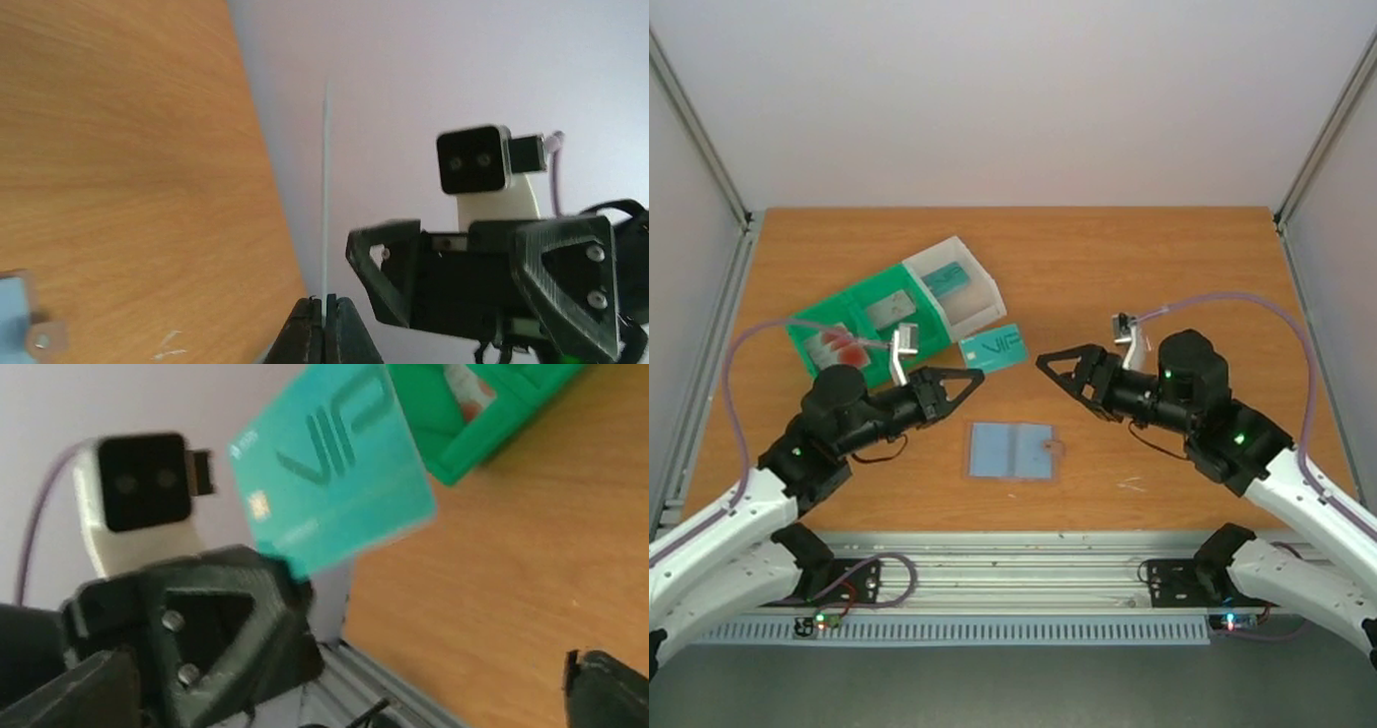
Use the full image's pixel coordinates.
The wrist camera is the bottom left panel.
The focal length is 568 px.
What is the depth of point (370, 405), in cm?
14.7
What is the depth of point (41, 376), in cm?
64.4
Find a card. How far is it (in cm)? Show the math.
Position in the image: (330, 463)
Opposite edges: (292, 380), (357, 551)
Size in the image = sqrt((357 - 292)**2 + (551 - 380)**2) = 183 px
Physical size ~ 5.4 cm
Depth = focal length * physical size / size in the image = 568 * 5.4 / 183 = 16.8 cm
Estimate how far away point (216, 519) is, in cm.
72.9
